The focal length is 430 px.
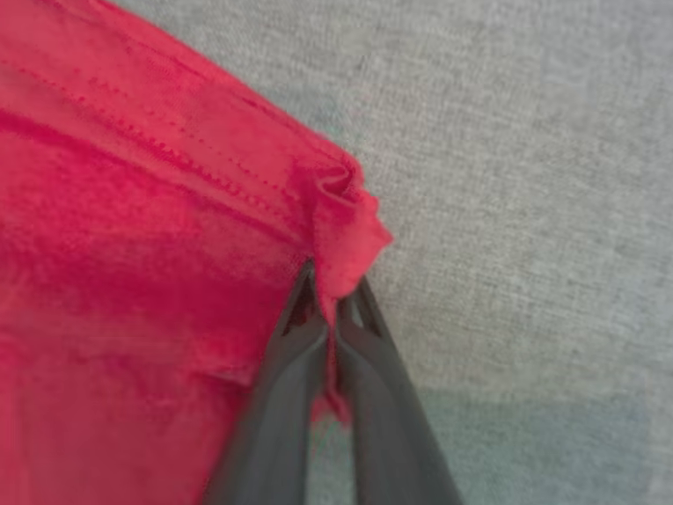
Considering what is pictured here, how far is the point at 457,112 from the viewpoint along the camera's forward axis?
0.079 metres

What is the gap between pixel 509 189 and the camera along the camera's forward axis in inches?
3.24

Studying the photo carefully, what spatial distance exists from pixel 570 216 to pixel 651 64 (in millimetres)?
33

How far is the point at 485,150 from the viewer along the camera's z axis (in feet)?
0.264

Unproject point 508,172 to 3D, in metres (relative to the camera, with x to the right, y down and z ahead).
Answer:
(0.032, -0.015, 0.082)

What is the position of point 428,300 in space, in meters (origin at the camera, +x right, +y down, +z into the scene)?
(0.018, 0.009, 0.084)

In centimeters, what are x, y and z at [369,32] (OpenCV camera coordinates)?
(0.6, -3.9, 7.5)

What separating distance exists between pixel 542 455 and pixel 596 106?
0.071 m

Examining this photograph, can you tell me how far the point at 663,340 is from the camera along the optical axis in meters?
0.092

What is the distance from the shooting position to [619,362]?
91 millimetres

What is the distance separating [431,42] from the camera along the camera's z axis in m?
0.077

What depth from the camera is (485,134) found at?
0.263 feet

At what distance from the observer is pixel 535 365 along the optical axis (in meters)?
0.089

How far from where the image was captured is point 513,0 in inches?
3.05

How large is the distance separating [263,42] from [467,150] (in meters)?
0.042

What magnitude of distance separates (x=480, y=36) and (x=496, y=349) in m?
0.060
